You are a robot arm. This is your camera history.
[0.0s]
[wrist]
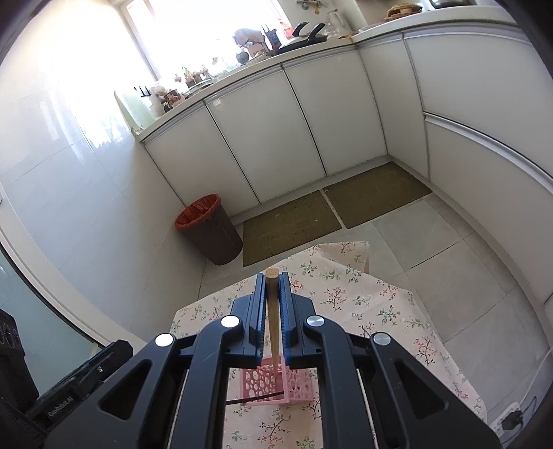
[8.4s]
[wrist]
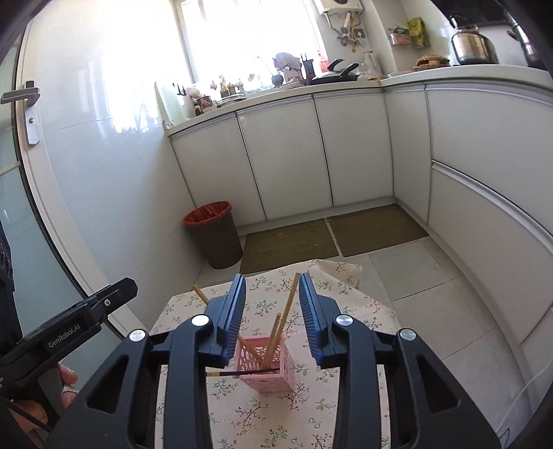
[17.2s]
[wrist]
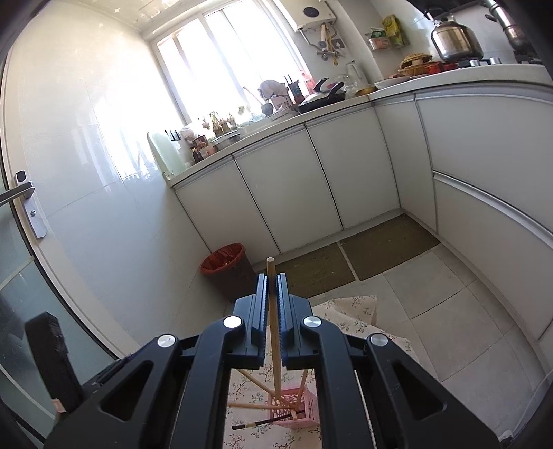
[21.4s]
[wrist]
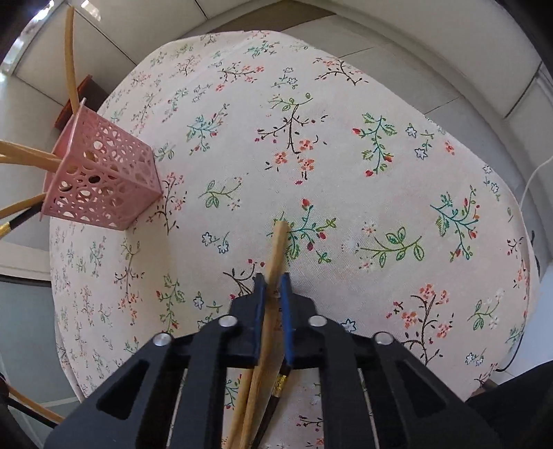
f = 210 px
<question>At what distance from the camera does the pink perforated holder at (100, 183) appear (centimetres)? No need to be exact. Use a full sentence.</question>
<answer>The pink perforated holder at (100, 183) has a depth from the camera of 12 centimetres.</answer>
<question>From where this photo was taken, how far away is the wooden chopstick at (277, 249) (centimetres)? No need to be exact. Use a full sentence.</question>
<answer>Seen from the camera, the wooden chopstick at (277, 249) lies at a depth of 13 centimetres.</answer>
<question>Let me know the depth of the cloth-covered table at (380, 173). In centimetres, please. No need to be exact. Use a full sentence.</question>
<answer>Along the camera's viewing axis, the cloth-covered table at (380, 173) is 13 centimetres out.</answer>
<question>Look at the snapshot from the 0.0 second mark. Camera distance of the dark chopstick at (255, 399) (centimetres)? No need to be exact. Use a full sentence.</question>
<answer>The dark chopstick at (255, 399) lies at roughly 22 centimetres from the camera.</answer>
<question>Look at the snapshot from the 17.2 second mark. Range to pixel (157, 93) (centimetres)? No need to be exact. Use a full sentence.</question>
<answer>The distance from the camera to pixel (157, 93) comes out to 120 centimetres.</answer>
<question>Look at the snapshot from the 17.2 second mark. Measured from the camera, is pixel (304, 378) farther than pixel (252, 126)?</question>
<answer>Nope.</answer>
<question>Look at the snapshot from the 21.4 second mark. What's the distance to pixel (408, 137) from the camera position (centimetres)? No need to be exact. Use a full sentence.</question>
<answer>Pixel (408, 137) sits 12 centimetres from the camera.</answer>
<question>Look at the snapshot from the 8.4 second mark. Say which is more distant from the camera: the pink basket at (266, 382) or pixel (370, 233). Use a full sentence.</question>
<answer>Of the two, the pink basket at (266, 382) and pixel (370, 233), the farther is pixel (370, 233).</answer>
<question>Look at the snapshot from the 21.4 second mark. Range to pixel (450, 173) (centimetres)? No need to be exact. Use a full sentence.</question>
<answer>Seen from the camera, pixel (450, 173) lies at a depth of 11 centimetres.</answer>
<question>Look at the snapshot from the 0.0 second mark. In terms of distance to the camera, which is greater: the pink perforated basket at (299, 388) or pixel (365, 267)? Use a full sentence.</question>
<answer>Ranking the pink perforated basket at (299, 388) and pixel (365, 267) by depth, the farther comes out as pixel (365, 267).</answer>
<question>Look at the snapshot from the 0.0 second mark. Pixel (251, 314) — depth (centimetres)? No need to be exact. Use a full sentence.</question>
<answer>Looking through the camera, pixel (251, 314) is about 9 centimetres away.</answer>
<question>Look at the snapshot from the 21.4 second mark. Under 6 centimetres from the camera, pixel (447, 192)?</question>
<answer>Nope.</answer>
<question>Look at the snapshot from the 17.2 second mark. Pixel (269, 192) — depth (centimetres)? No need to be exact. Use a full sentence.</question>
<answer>Judging by eye, pixel (269, 192) is 114 centimetres from the camera.</answer>
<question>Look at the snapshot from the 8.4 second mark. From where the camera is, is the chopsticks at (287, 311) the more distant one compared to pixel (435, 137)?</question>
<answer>Nope.</answer>
